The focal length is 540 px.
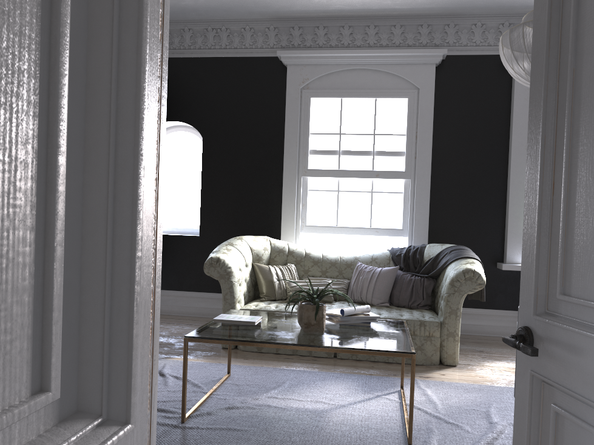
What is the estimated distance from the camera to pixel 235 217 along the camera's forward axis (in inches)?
281

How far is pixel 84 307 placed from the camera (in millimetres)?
636

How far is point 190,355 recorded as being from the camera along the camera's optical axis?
5.13 metres

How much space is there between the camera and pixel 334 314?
154 inches

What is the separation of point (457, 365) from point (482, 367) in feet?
0.75

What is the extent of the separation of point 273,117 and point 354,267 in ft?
7.51

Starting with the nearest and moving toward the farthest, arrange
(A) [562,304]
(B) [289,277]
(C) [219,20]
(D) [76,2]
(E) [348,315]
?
(D) [76,2], (A) [562,304], (E) [348,315], (B) [289,277], (C) [219,20]

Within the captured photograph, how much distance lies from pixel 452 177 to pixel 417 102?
1030 millimetres

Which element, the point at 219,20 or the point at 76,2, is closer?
the point at 76,2

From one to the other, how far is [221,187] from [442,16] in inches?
137

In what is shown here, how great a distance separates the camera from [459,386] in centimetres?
443

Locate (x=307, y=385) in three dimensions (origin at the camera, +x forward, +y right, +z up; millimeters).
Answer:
(4303, 83, -1313)

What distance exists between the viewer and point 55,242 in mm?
568

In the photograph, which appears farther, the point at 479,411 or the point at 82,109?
the point at 479,411

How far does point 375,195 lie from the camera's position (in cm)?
683

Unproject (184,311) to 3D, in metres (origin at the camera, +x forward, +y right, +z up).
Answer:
(7.19, -1.51, -1.20)

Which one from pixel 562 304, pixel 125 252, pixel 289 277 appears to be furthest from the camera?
pixel 289 277

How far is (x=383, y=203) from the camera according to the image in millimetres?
6814

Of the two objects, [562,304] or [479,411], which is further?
[479,411]

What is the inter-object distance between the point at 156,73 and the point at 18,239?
0.31 metres

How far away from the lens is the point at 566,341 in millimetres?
1431

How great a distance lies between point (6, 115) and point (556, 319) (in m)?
1.45

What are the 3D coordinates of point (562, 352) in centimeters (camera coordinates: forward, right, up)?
(145, 72, -35)
